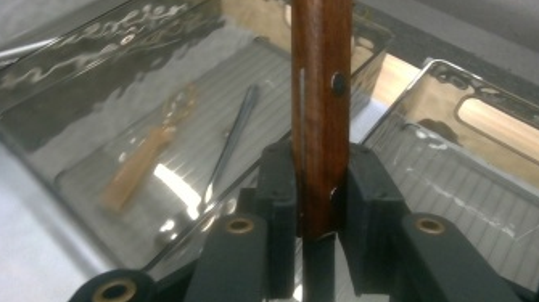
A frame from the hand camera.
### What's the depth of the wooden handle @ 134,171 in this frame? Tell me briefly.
Roughly 27.7 centimetres.

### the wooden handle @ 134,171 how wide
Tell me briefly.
It measures about 2.0 centimetres.

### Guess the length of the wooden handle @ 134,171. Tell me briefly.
I'd say 8.0 centimetres.

